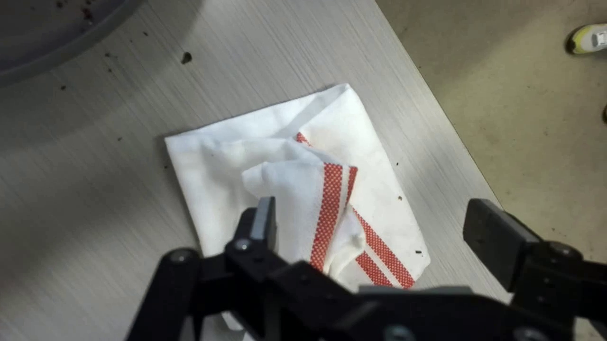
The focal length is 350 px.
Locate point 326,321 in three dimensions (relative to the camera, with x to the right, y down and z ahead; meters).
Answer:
(0.005, 0.034, 0.079)

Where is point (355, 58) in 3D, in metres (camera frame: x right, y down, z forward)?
(0.038, -0.085, 0.259)

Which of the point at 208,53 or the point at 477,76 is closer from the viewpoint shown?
the point at 208,53

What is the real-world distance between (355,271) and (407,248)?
4.0 cm

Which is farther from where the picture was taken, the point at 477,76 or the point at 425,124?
the point at 477,76

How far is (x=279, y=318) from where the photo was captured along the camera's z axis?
9.5 cm

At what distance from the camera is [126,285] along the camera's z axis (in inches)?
9.56

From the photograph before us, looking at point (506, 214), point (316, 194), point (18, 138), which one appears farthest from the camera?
point (18, 138)

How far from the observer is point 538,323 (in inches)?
3.00

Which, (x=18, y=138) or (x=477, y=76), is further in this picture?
(x=477, y=76)

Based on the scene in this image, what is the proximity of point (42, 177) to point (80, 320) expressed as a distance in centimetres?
10.1

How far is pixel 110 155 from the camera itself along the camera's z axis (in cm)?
23.3

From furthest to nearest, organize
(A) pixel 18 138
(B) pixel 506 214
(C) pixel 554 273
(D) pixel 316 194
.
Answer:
(A) pixel 18 138
(D) pixel 316 194
(B) pixel 506 214
(C) pixel 554 273

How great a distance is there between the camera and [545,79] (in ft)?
4.56

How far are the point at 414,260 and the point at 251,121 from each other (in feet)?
0.49

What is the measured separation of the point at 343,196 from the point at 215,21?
0.504ft

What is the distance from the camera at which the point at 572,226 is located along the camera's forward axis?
1487mm

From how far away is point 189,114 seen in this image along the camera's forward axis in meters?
0.24

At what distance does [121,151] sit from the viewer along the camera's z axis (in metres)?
0.23

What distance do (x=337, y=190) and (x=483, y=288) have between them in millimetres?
204

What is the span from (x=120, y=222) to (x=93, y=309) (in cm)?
6.4

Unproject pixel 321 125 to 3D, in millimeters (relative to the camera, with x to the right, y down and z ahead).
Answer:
(12, -32, 241)

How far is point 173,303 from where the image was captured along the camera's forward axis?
8.7cm
